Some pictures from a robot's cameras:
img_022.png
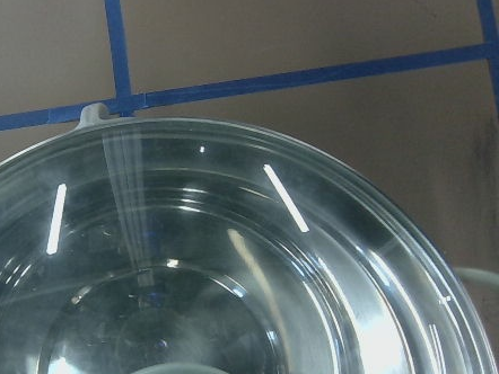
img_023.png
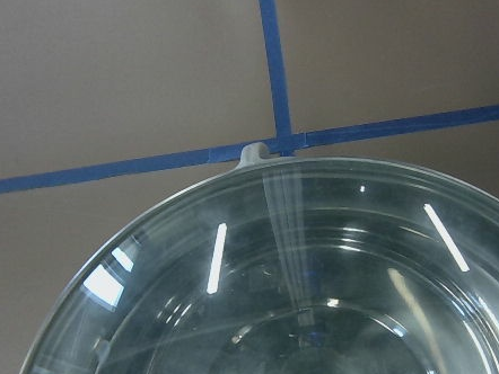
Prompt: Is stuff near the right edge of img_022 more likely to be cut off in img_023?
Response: Yes

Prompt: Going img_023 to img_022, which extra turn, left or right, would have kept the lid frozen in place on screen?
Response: Left

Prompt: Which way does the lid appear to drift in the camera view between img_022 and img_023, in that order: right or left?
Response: Right

